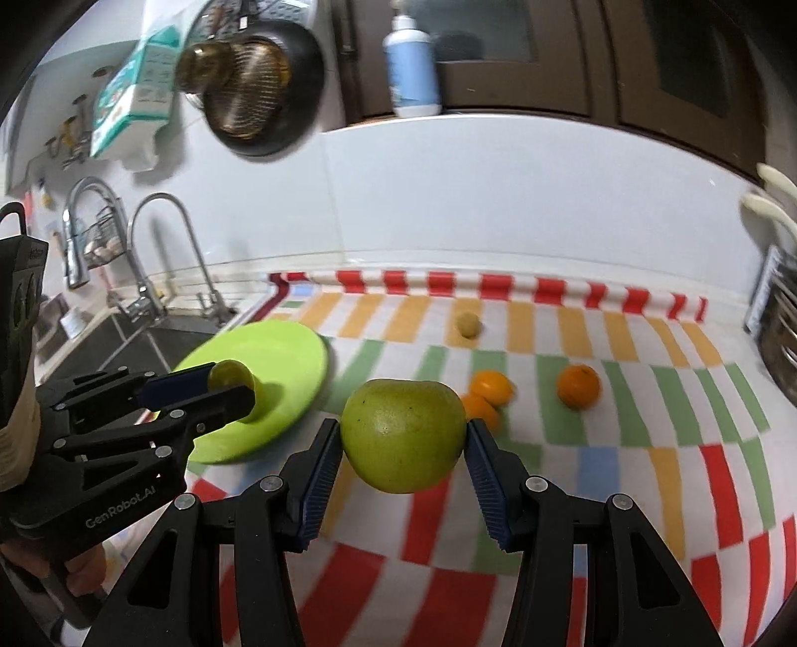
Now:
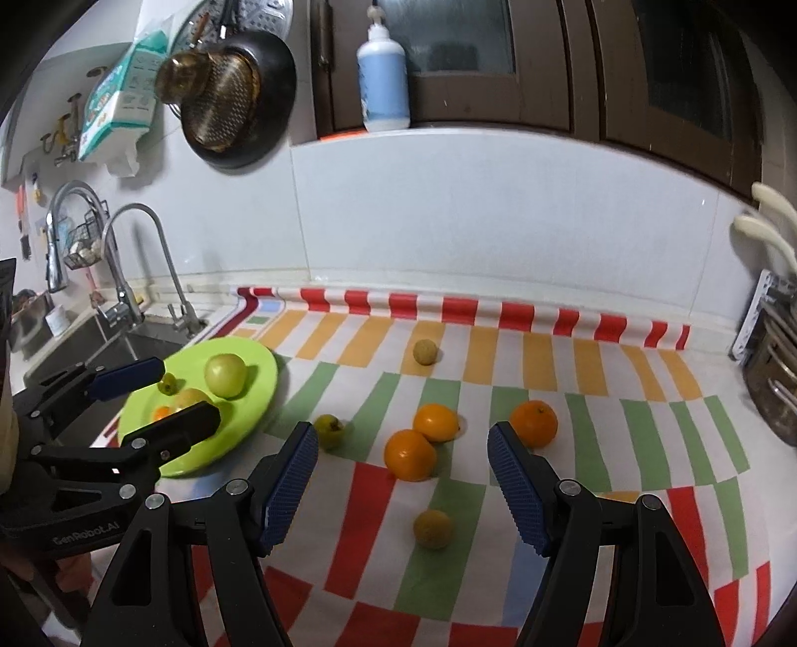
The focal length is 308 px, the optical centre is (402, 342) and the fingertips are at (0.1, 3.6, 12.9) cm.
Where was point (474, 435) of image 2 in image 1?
[526, 399]
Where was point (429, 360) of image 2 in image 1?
[473, 332]
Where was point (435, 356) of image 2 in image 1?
[478, 329]
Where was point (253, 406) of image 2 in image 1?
[303, 385]
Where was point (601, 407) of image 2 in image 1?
[634, 372]
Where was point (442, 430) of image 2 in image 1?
[498, 394]
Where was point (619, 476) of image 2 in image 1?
[657, 433]
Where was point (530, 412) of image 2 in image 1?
[575, 374]
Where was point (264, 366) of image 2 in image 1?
[309, 345]
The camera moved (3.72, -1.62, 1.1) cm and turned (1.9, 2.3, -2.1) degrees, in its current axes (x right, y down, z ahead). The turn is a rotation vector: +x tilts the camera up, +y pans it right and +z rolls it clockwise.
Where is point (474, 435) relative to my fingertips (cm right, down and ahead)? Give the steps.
Same point in image 1: (526, 399)
Lens distortion: too large to triangulate
Depth ≈ 25.5 cm
Right of the camera ≈ 6.3 cm
Down from the camera ≈ 8.1 cm
Offset = (right, down, depth) - fingertips = (6.3, 8.1, 25.5) - (0.1, 3.6, 12.9) = (6.2, 4.5, 12.6) cm
Is that point where the fingertips would close? no
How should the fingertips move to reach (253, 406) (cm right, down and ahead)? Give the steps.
Same point in image 1: (303, 385)
Lens distortion: too large to triangulate
Depth ≈ 27.4 cm
Right of the camera ≈ -14.7 cm
Down from the camera ≈ 6.4 cm
Offset = (right, down, depth) - fingertips = (-14.7, 6.4, 27.4) - (0.1, 3.6, 12.9) = (-14.8, 2.8, 14.5) cm
Is that point where the fingertips would close? no
